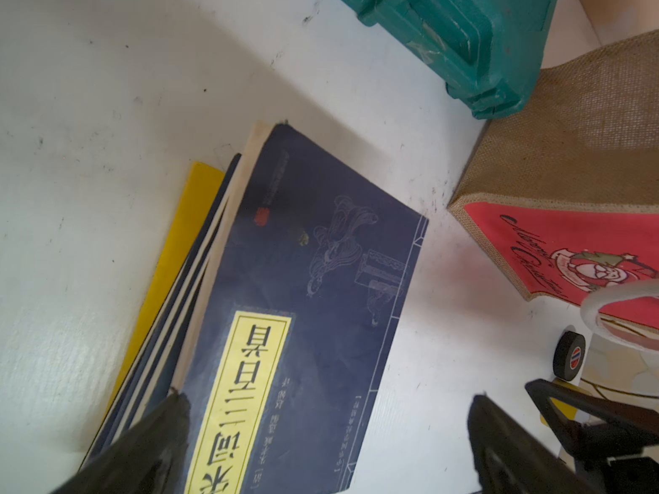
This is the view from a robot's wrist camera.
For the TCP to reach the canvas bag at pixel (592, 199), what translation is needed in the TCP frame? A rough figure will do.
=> 8 in right, 1 in up and 6 in forward.
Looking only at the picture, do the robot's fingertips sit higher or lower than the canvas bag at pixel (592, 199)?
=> Lower.
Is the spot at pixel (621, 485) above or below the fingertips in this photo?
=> Below.
